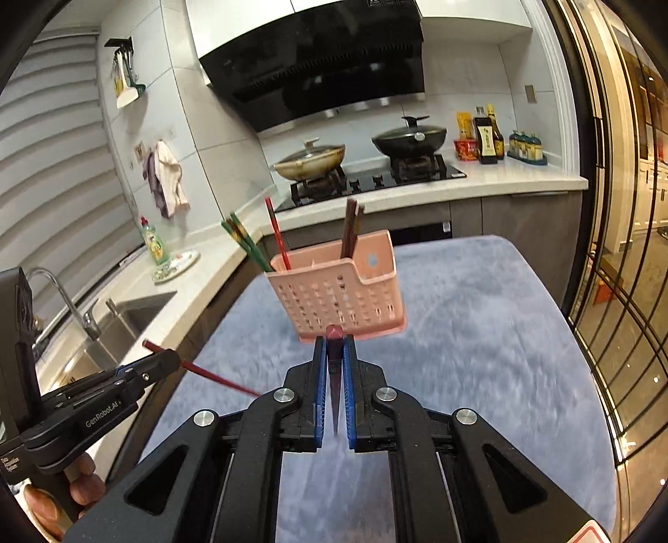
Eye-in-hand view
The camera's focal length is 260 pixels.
Could you work out the distance between point (250, 414) and point (315, 222)?
A) 56.6 cm
B) 127.3 cm
C) 84.9 cm
=> C) 84.9 cm
What depth does the camera see point (446, 182) at?
A) 80.0 cm
B) 42.4 cm
=> A) 80.0 cm
does the camera sit more than 20 cm from point (441, 339)
A) Yes
B) No
=> A) Yes
distance from camera to point (315, 222)?
A) 87.9 cm
B) 172.4 cm
C) 338.2 cm
D) 663.4 cm
=> A) 87.9 cm
